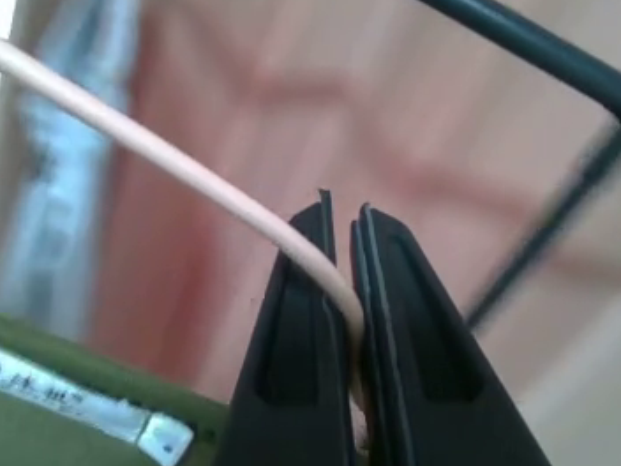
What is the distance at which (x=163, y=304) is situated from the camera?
2.333 feet

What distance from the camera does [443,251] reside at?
2.055ft

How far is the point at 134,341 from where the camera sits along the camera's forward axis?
0.759 m

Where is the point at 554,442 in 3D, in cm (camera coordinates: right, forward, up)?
(34.1, 79.9, -29.3)

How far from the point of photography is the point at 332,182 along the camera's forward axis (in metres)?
0.588

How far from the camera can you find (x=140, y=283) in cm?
69.0

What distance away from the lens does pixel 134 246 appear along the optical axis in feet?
2.175

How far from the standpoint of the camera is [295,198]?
0.607 meters

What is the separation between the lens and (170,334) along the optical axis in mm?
741

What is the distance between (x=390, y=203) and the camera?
0.592 meters

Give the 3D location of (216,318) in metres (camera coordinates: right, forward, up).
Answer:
(-0.117, 0.708, -0.106)
